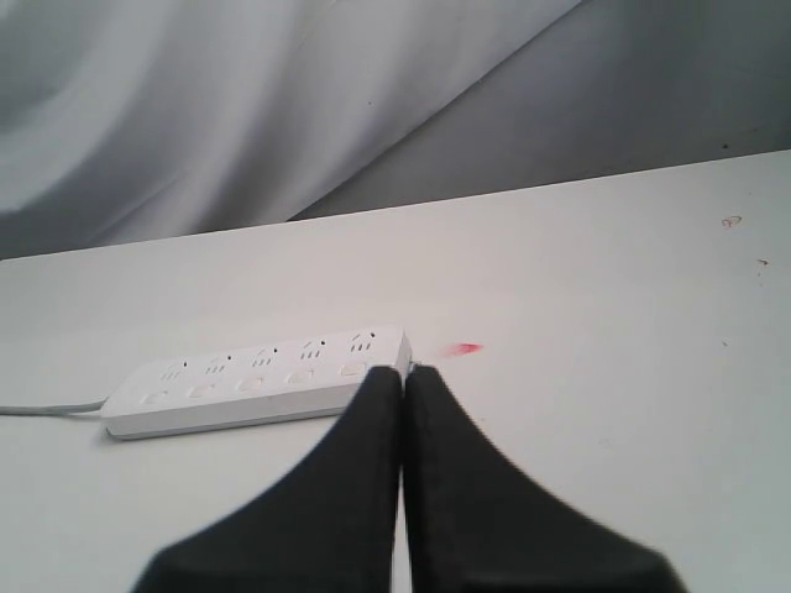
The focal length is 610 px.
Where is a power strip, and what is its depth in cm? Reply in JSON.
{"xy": [249, 386], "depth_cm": 45.0}
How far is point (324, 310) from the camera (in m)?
0.571
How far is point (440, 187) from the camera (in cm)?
92.4
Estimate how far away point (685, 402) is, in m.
0.353
